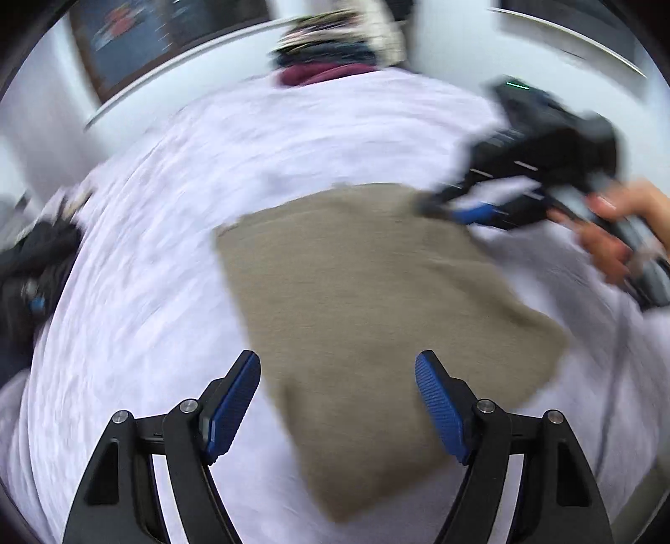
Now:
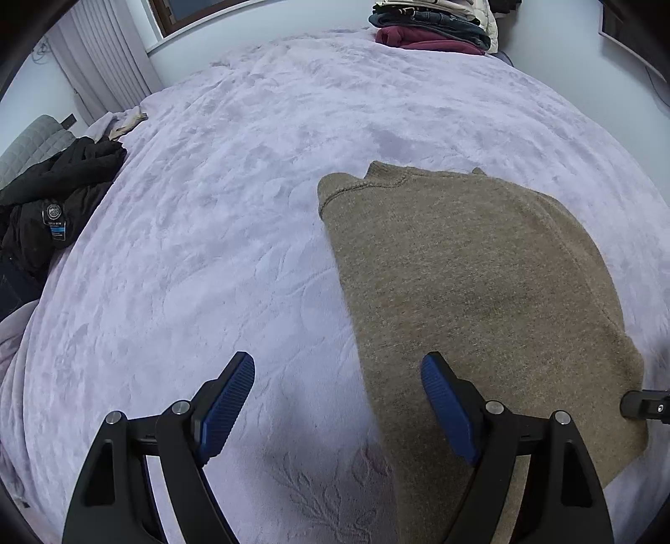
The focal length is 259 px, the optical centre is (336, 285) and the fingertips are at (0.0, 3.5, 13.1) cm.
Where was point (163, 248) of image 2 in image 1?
[127, 301]
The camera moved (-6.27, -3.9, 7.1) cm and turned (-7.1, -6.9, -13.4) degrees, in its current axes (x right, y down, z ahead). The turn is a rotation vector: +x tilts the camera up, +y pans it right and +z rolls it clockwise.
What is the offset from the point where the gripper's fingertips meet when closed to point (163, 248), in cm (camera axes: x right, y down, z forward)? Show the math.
Same point in image 1: (127, 301)
Lens distortion: too large to triangulate
Estimated depth ~ 24.5 cm
Right of the camera ~ -19.7 cm
Down from the camera ~ -4.2 cm
From the fingertips = (right, down, depth) - fingertips = (-19.7, -4.2, 24.5) - (0.0, 3.5, 13.1) = (-19.7, -7.7, 11.4) cm
Between the fingers? no
